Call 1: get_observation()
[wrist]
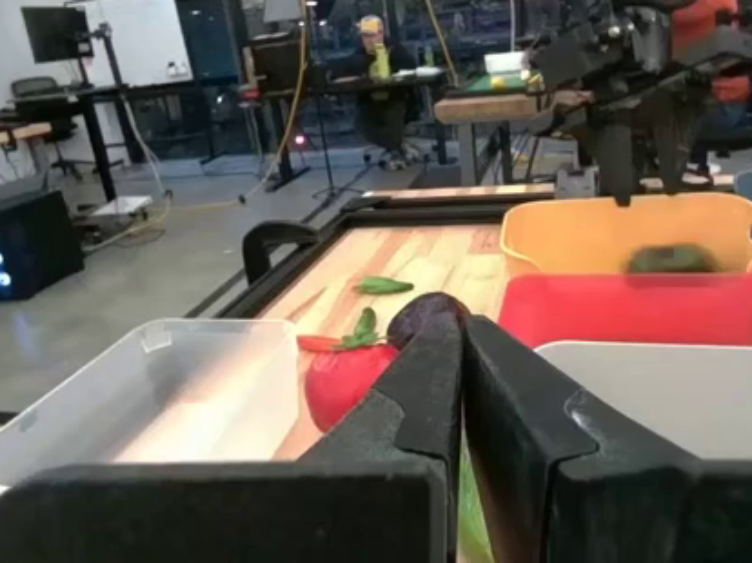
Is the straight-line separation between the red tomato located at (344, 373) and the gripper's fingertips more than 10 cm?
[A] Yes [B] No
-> A
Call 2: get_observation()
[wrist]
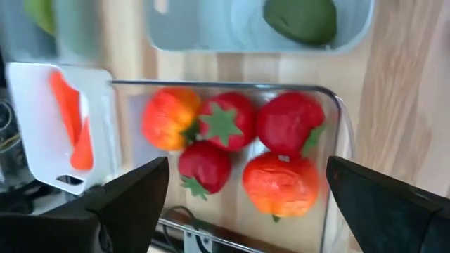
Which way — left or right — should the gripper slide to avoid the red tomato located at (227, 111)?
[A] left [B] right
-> B
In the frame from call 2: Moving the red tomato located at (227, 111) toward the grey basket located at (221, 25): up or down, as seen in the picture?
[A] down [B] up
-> B
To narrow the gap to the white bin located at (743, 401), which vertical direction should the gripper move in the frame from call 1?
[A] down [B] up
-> A
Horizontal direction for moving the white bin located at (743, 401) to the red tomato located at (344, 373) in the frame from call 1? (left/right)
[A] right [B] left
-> B
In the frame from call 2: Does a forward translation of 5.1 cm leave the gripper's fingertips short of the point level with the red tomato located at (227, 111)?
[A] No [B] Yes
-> B
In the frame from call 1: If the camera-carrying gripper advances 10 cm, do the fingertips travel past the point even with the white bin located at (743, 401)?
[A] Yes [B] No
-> B
